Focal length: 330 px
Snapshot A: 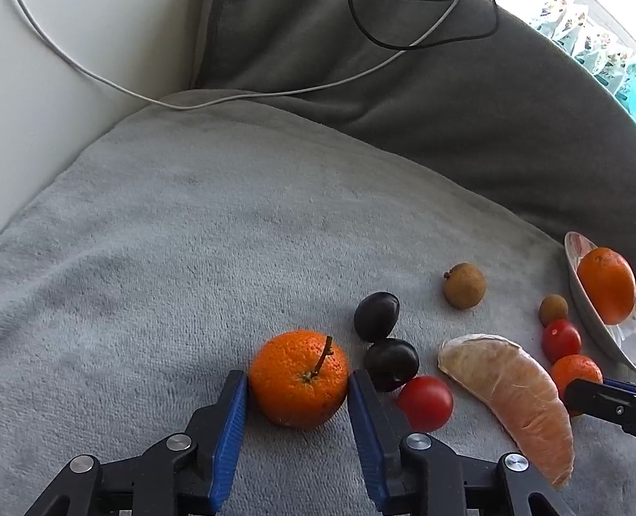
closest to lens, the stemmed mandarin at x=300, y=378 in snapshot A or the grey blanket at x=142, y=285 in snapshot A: The stemmed mandarin
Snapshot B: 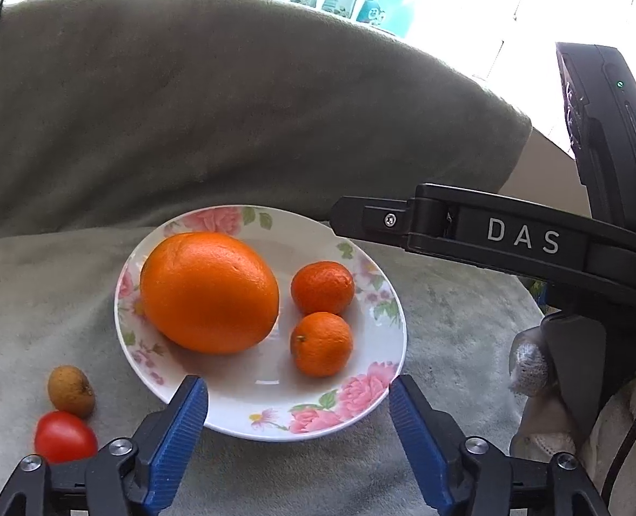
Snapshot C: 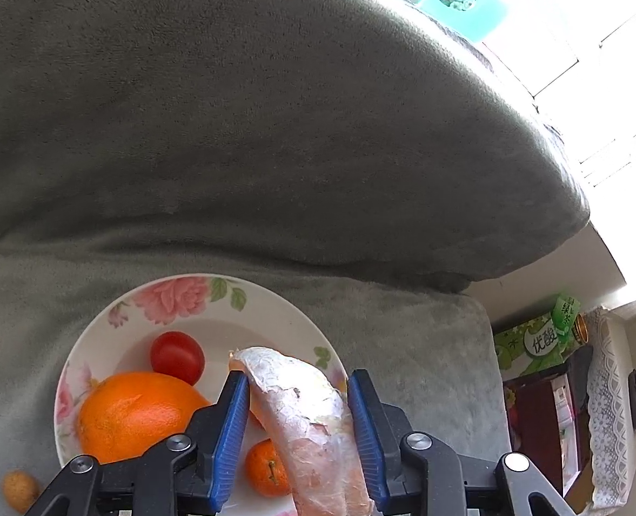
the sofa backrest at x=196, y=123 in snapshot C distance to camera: 14.8 cm
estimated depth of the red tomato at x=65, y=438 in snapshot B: 9.7 cm
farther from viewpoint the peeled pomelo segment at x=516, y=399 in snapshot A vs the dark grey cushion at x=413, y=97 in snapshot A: The dark grey cushion
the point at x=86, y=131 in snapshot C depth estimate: 13.0 cm
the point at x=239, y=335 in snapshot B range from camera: 15.6 cm
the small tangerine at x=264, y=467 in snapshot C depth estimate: 15.3 cm
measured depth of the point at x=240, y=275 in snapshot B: 15.4 cm
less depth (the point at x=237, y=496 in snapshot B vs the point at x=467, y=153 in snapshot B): The point at x=237, y=496 in snapshot B
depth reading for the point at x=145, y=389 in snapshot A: 10.2 cm
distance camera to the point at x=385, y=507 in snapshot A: 5.9 cm
